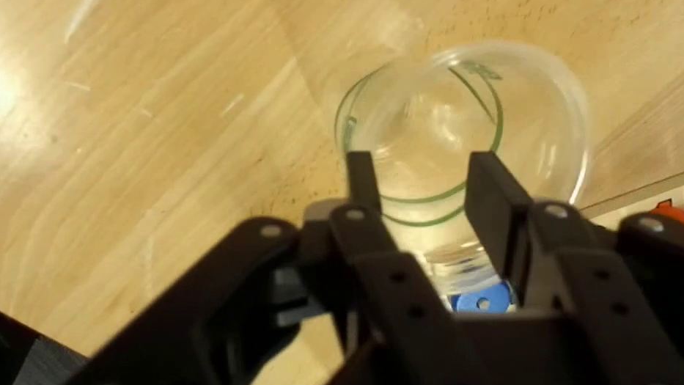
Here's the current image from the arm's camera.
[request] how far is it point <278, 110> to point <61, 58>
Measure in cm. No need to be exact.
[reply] 11 cm
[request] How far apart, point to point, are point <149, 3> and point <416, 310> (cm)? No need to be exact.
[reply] 23 cm
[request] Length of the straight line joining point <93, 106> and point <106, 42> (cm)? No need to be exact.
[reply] 3 cm
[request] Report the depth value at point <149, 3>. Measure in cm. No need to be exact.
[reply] 26 cm
